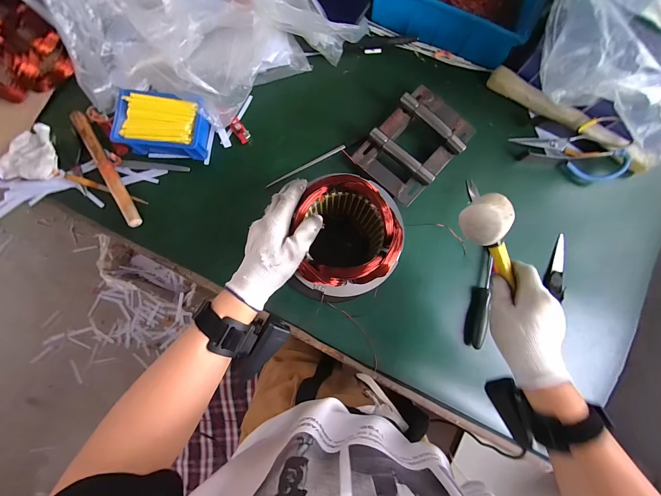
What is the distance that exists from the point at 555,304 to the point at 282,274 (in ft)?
0.950

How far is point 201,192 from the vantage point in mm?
527

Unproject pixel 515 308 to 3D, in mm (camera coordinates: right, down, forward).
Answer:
(201, 66, 303)

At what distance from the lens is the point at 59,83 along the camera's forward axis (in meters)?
0.569

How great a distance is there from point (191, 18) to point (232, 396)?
2.715ft

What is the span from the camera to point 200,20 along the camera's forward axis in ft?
1.624

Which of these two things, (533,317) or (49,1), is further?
(49,1)

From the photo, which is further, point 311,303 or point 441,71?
point 441,71

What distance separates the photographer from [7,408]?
1.260 metres

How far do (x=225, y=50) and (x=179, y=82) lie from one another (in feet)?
0.332

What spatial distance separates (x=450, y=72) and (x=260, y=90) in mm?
380

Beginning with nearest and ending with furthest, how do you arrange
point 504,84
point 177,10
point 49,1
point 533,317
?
point 533,317, point 49,1, point 177,10, point 504,84

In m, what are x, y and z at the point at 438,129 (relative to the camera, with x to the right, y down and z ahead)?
(0.190, -0.208, 0.492)

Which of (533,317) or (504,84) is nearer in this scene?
(533,317)

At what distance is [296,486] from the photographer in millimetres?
179

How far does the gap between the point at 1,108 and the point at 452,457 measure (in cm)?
119.6

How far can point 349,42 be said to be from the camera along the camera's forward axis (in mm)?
540

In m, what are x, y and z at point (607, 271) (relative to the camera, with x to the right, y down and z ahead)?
(0.490, 0.041, 0.496)

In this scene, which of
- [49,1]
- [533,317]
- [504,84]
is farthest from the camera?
[504,84]

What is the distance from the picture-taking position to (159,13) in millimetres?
469

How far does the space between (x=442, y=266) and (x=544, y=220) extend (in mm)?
240

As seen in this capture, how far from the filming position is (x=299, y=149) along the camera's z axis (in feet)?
1.811

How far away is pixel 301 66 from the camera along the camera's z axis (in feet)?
1.788
